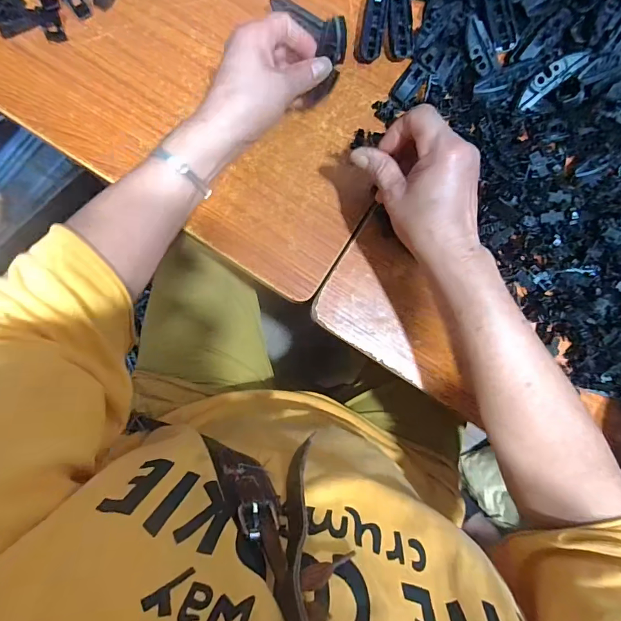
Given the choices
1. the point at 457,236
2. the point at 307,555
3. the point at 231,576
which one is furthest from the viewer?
the point at 457,236

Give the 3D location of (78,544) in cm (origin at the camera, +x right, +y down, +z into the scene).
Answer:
(-10.6, 10.7, 18.4)

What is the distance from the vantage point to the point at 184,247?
1.560 feet

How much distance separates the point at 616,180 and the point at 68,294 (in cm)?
51.3

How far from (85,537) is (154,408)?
254 millimetres

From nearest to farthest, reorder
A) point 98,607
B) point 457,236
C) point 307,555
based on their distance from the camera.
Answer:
point 98,607
point 307,555
point 457,236

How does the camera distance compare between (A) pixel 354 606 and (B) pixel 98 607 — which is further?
(A) pixel 354 606

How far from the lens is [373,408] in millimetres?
520

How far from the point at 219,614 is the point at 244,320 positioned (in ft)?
1.201

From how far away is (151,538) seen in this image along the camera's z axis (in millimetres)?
204

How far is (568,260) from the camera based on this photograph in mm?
392

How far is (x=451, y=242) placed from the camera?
11.38 inches

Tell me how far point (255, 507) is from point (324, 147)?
1.084ft

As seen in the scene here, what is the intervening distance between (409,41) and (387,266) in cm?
23.3

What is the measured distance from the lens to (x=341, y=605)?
0.211 m

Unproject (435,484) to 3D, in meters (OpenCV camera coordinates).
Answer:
(0.143, 0.199, 0.464)

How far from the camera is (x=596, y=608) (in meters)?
0.226

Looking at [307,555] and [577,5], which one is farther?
[577,5]

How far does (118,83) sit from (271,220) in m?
0.211

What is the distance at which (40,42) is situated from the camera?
38.9cm

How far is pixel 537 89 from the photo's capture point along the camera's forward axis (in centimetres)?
37.7

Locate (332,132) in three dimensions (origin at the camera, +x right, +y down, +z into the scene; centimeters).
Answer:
(2.2, -18.5, 40.3)

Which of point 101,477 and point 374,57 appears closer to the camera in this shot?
point 101,477
